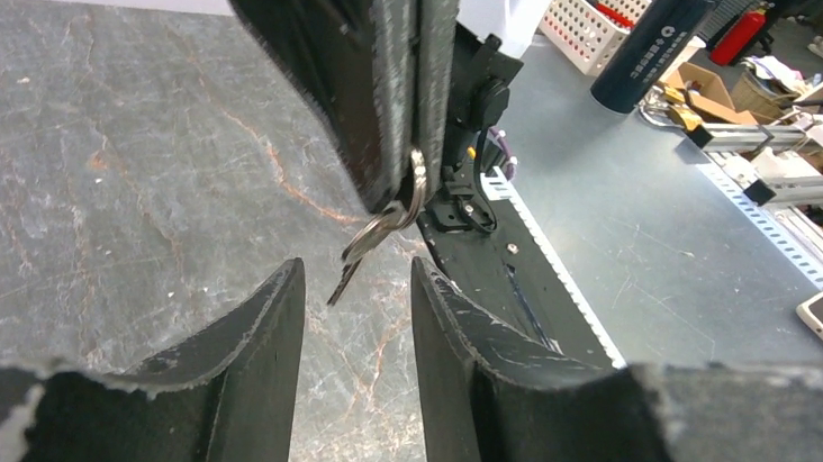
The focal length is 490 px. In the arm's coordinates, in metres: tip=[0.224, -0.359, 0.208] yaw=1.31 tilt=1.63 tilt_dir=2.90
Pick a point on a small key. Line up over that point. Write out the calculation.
Small key: at (383, 223)
Where the gripper would land: (356, 267)
Offset right in the image ≈ -0.002 m
Offset up in the image ≈ -0.015 m (as if seen from straight overhead; perspective puts the point's pixel above the landing spot)
Image right, in the arm's axes = (cos(yaw), sin(yaw)) = (cos(1.31), sin(1.31)) = (0.258, 0.966)
Image up, in the arm's axes = (-sin(yaw), cos(yaw)) = (-0.966, 0.258)
Move = offset right × image right + offset up × image up = -0.002 × (0.258, 0.966) + (-0.015) × (-0.966, 0.258) = (0.014, -0.006) m
Target = tip + move = (0.224, -0.359) + (0.014, -0.006) = (0.238, -0.365) m
Length of the move = √(0.014² + (-0.006)²) = 0.015 m
Lined up to begin with (within 0.02 m)? 0.015 < 0.02, so yes
